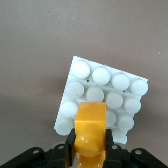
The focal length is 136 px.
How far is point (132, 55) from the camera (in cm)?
21.9
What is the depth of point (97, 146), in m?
0.123
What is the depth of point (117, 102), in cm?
21.6
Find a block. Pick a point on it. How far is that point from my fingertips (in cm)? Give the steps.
Where the fingertips would meet: at (91, 136), depth ≈ 16.4 cm
Block: at (90, 131), depth ≈ 12.6 cm
Ahead = object depth - fingertip depth = 12.6 - 16.4 = -3.8 cm
Right of the fingertips ≈ 0.2 cm
Down from the fingertips ≈ -1.9 cm
Straight-line distance = √(ahead² + right² + down²) = √((-3.8)² + 0.2² + (-1.9)²) = 4.3 cm
